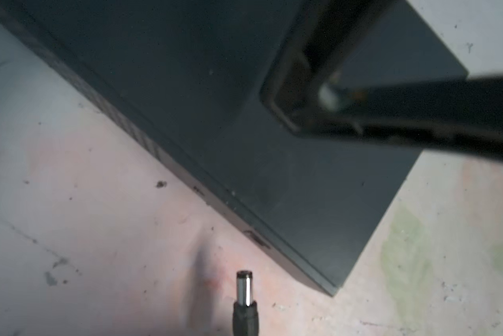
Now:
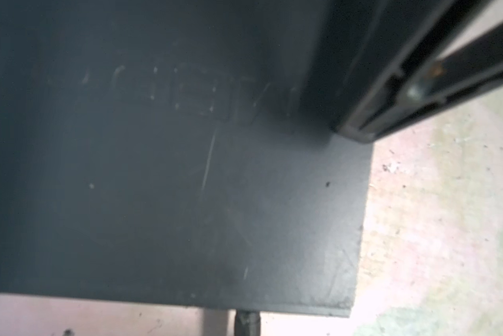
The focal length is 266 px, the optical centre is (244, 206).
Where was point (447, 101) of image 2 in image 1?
moved
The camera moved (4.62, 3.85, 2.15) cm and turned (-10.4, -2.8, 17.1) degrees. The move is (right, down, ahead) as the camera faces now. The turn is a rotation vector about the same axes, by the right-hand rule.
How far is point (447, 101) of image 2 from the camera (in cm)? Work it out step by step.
Match in image 1: it moved, so can't triangulate
Depth by eye ≈ 6.7 cm
